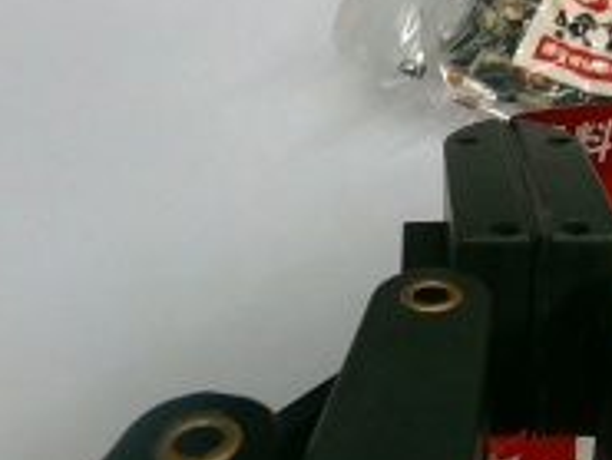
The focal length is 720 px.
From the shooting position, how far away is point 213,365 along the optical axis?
9.03 inches

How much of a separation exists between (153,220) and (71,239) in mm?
26

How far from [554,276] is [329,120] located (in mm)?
198

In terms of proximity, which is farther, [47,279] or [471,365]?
[47,279]

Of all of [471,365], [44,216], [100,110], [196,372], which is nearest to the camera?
[471,365]

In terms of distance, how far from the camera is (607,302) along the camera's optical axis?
7.6cm

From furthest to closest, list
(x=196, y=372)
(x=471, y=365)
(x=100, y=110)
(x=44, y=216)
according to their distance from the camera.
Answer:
(x=100, y=110) → (x=44, y=216) → (x=196, y=372) → (x=471, y=365)

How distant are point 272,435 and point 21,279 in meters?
0.200

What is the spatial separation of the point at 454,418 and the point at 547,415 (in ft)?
0.111

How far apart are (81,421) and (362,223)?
0.344 feet

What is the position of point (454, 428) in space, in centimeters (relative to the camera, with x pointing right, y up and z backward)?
(1.3, -1.7, -5.9)

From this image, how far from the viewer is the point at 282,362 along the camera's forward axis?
0.751 feet

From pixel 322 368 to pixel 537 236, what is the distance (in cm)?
15.1

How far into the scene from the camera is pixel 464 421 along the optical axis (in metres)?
0.060

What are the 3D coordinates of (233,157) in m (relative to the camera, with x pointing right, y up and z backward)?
(-0.024, 0.026, -0.267)

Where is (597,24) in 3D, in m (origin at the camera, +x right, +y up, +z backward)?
(0.118, 0.084, -0.274)

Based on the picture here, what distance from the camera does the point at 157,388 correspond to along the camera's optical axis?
0.227 meters

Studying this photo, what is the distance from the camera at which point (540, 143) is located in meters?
0.115

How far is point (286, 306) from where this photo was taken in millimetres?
238

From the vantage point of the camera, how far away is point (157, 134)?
272 millimetres

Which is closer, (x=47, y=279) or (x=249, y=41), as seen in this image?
(x=47, y=279)

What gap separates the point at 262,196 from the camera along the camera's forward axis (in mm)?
259
